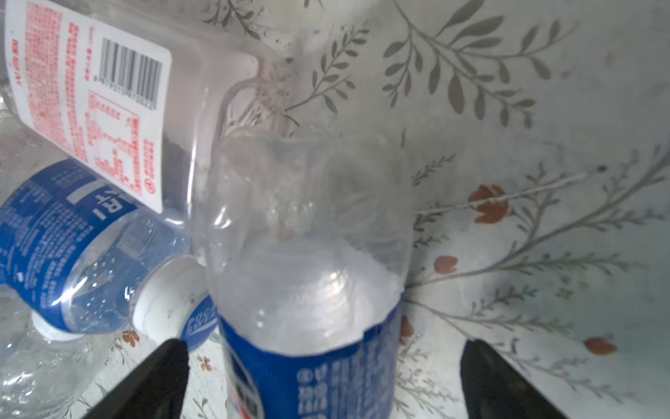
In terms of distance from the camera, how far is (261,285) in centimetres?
7.8

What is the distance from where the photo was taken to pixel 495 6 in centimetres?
8.9

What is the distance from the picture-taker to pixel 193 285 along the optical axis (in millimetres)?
125

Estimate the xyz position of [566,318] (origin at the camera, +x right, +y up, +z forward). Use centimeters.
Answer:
(7.1, -3.1, 10.5)

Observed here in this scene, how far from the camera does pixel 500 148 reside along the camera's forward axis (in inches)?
3.90

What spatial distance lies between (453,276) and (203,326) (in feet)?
0.315

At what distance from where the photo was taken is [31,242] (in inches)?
4.62

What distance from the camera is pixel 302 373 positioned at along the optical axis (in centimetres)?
8.1

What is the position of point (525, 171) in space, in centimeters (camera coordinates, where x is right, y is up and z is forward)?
(5.7, 1.1, 9.8)

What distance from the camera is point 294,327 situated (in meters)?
0.078

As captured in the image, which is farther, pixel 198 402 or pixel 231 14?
pixel 198 402

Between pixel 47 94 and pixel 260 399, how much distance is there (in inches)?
4.91

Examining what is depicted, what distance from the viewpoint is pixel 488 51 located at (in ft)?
0.305

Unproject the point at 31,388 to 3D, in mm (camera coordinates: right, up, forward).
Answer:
(-159, -87, 174)

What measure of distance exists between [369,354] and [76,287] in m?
0.106

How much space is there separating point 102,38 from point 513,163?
0.133 meters

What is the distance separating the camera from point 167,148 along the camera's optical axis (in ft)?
0.314

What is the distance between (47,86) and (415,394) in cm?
17.7

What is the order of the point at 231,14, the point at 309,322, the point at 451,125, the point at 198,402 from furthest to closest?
1. the point at 198,402
2. the point at 231,14
3. the point at 451,125
4. the point at 309,322

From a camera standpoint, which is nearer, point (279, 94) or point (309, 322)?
point (309, 322)

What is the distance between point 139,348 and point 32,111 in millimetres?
154

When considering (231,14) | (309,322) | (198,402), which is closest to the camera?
(309,322)

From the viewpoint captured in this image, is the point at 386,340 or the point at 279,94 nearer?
the point at 386,340
